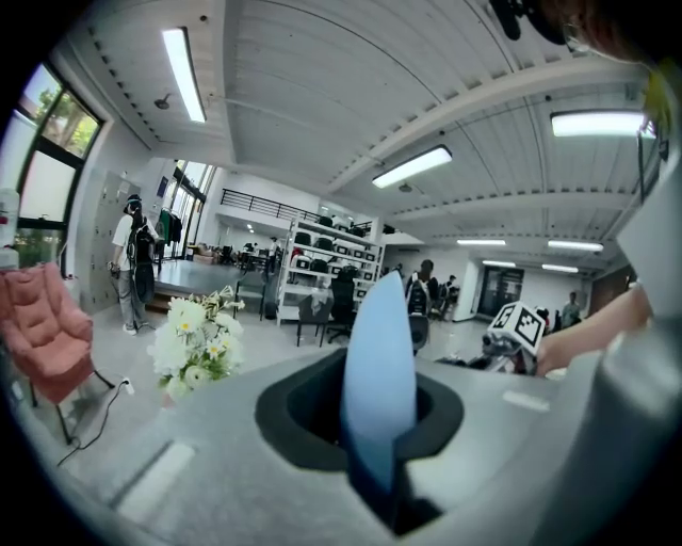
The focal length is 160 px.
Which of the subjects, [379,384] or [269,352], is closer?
[379,384]

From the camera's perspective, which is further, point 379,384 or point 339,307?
point 339,307

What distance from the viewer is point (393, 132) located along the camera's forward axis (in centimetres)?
157.6

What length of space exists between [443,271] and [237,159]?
5.902 m

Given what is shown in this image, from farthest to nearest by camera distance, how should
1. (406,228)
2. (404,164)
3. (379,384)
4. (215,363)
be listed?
1. (406,228)
2. (404,164)
3. (215,363)
4. (379,384)

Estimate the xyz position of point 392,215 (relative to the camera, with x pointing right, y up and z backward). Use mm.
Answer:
(1134, 1444, -4012)

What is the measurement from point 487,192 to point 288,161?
359.6cm

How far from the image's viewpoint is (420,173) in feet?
7.383

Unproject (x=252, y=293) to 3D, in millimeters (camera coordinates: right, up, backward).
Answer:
(-1649, -387, -2473)

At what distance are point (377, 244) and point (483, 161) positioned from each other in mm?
2583

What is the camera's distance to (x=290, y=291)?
250.7cm

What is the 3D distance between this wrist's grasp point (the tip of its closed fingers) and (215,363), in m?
0.240

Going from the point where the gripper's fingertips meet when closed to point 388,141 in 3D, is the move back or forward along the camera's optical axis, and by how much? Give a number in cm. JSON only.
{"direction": "forward", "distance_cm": 154.9}

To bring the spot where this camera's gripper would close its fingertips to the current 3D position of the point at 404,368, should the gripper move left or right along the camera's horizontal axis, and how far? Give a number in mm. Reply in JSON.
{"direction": "right", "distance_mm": 20}

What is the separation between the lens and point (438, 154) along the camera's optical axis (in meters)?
1.350

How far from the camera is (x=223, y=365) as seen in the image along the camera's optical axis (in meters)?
0.188

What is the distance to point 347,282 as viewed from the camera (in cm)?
281.1

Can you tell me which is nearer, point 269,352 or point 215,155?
point 269,352

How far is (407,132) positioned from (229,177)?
19.160 ft

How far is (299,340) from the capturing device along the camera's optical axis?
84.98 inches

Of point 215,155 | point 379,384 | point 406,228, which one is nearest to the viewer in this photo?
point 379,384

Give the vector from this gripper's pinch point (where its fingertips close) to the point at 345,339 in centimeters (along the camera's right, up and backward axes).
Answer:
(-6.3, -104.4, -234.1)

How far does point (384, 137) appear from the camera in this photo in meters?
1.698

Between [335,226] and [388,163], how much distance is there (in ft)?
4.917

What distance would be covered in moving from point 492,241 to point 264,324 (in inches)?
214.89

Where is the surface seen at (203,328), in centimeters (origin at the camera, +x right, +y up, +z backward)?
(-25.3, -10.0, -21.3)

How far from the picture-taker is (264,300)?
2.792 meters
